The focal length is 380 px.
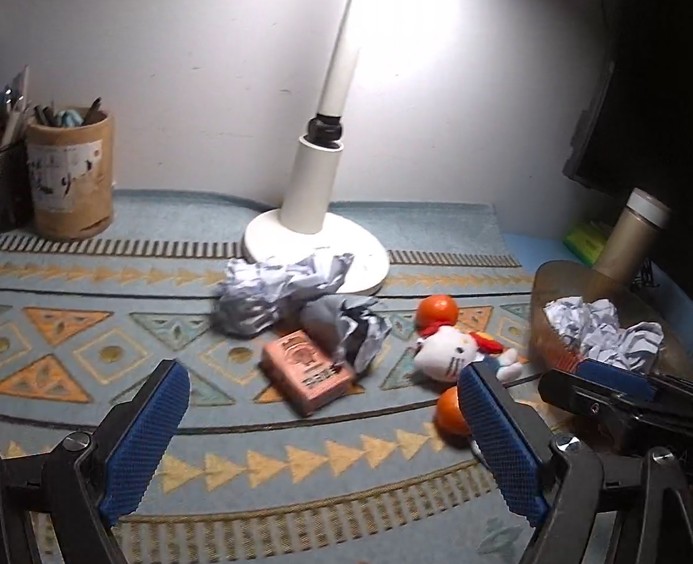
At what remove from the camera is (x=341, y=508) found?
20.0 centimetres

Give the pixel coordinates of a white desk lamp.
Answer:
(318, 245)

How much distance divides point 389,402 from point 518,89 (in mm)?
473

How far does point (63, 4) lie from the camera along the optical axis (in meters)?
0.22

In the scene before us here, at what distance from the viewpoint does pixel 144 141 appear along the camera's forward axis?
35.7cm

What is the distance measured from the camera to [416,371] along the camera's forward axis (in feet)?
1.03

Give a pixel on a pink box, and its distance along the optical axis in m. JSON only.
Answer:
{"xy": [306, 373], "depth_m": 0.255}

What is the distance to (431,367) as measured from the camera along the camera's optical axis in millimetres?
290

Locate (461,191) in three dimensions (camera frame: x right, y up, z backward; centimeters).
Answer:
(17.8, 13.6, -54.8)

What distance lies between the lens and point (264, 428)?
0.760ft

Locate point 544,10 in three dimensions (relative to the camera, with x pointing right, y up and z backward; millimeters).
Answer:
(301, 388, -386)

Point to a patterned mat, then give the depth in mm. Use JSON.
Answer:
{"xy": [92, 361], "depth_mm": 222}

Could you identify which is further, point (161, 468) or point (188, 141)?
point (188, 141)

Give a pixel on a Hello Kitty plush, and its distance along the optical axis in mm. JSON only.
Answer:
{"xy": [453, 352], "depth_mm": 291}

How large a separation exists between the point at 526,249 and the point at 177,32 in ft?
2.02

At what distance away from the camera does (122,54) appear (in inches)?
11.33

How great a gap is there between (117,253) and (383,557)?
342 mm

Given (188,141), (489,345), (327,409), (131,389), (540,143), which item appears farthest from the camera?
(540,143)

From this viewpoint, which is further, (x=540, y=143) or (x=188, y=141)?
(x=540, y=143)

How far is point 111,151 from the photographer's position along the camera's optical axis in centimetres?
30.7

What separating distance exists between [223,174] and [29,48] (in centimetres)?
29.1
